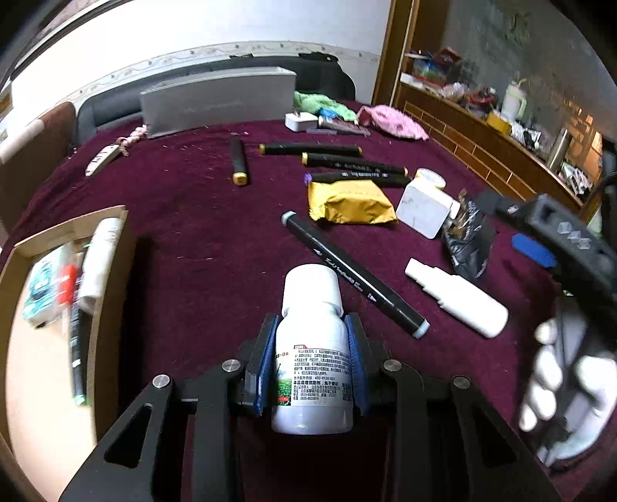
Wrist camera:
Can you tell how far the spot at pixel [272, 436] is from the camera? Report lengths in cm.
10cm
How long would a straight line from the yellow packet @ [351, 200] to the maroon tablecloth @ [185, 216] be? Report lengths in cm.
16cm
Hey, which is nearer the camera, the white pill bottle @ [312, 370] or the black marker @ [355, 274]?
the white pill bottle
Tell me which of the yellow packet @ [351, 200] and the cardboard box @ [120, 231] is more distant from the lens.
the yellow packet
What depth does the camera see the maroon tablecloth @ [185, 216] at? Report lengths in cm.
20cm
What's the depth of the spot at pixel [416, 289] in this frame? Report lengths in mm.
179mm
